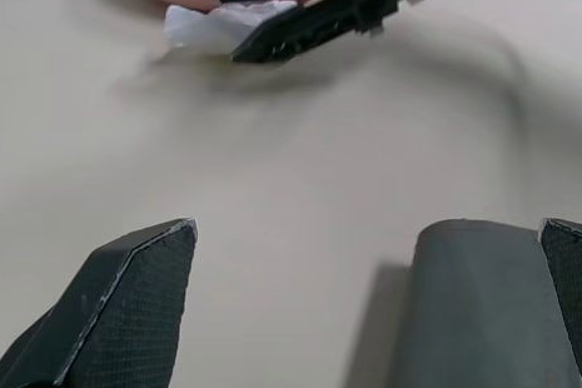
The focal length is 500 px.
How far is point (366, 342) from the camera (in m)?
0.19
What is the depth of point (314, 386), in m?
0.18
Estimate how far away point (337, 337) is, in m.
0.19
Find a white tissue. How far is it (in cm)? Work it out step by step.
Location: (213, 34)
Edge pixels: (229, 4), (231, 51)
Apparent size = sqrt((231 - 229)**2 + (51 - 4)**2) = 47 px
Actual size ~ 3.2 cm
Distance = focal length * actual size / apparent size = 500 * 3.2 / 47 = 34.0 cm
